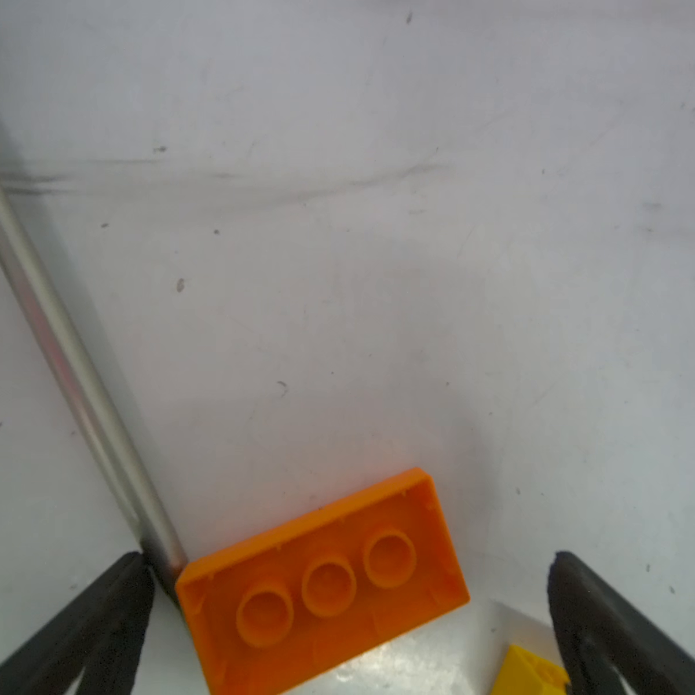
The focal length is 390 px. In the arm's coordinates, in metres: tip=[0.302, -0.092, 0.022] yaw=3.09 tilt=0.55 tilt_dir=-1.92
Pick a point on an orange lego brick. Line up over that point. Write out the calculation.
Orange lego brick: pixel (321, 586)
Where the gripper would land: (347, 570)
Offset right in the picture: about -0.006 m
Offset up in the picture: about -0.002 m
Picture right, in the arm's axes = (cos(yaw), sin(yaw)) = (cos(3.09), sin(3.09)) = (-0.999, 0.052)
Picture up, in the arm's axes = (-sin(yaw), cos(yaw)) = (-0.052, -0.999)
Move = offset right * picture right + offset up * picture up = -0.006 * (-0.999, 0.052) + (-0.002) * (-0.052, -0.999) = (0.006, 0.002) m
New position = tip + move = (0.302, -0.092) + (0.006, 0.002) = (0.308, -0.090) m
Length of the move = sqrt(0.006^2 + 0.002^2) = 0.006 m
Lined up to begin with (within 0.02 m)? 0.006 < 0.02, so yes
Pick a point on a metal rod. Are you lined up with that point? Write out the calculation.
Metal rod: pixel (24, 271)
Where the gripper would land: (347, 570)
Offset right in the picture: about -0.079 m
Offset up in the picture: about 0.069 m
Picture right, in the arm's axes = (cos(yaw), sin(yaw)) = (cos(3.09), sin(3.09)) = (-0.999, 0.052)
Picture up, in the arm's axes = (-sin(yaw), cos(yaw)) = (-0.052, -0.999)
Move = offset right * picture right + offset up * picture up = -0.079 * (-0.999, 0.052) + 0.069 * (-0.052, -0.999) = (0.075, -0.073) m
New position = tip + move = (0.302, -0.092) + (0.075, -0.073) = (0.377, -0.165) m
Length of the move = sqrt(0.075^2 + (-0.073)^2) = 0.105 m
Lined up (within 0.02 m)? 0.105 >= 0.02, so no
